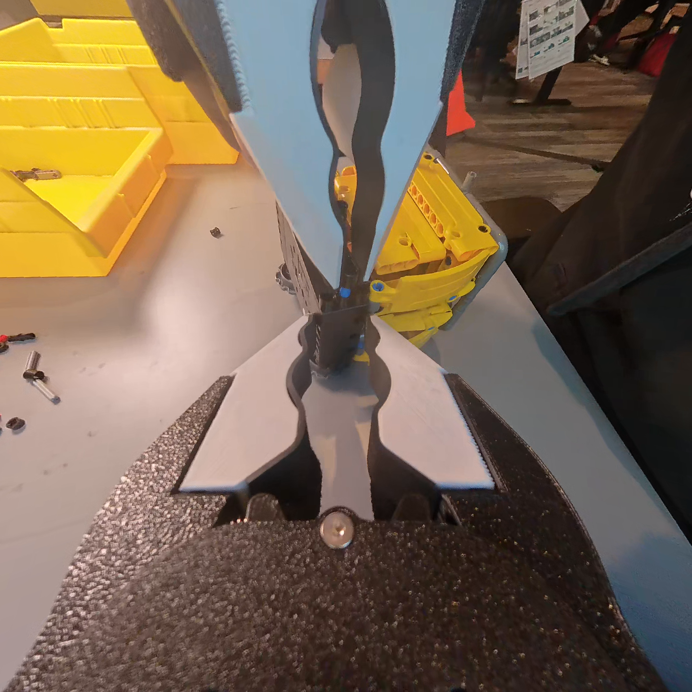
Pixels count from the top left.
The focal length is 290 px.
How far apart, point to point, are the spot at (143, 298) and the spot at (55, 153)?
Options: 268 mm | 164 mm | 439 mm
268 mm
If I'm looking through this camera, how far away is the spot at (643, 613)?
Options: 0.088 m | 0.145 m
0.145 m
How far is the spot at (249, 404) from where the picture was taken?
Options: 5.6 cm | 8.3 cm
8.3 cm
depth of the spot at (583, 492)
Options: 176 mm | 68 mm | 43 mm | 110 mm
176 mm
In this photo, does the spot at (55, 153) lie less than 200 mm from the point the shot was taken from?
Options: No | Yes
No
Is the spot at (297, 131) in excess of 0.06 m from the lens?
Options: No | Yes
Yes
